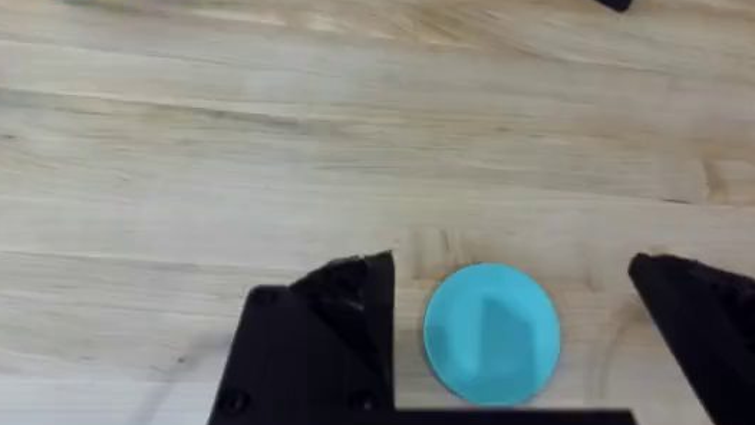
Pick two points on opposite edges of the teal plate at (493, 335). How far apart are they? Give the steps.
Real size: about 11.3 cm
Edges: (424, 334), (559, 334)
Size in pixels = 559 - 424 = 135 px
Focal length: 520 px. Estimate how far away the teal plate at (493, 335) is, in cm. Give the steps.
Depth = focal length * real size / size in pixels = 520 * 11.3 / 135 = 43.5 cm
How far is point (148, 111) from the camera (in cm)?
44.9
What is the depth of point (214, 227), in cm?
43.1
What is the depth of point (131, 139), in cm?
44.1
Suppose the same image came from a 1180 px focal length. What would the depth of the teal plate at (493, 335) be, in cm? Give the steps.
Depth = focal length * real size / size in pixels = 1180 * 11.3 / 135 = 98.8 cm
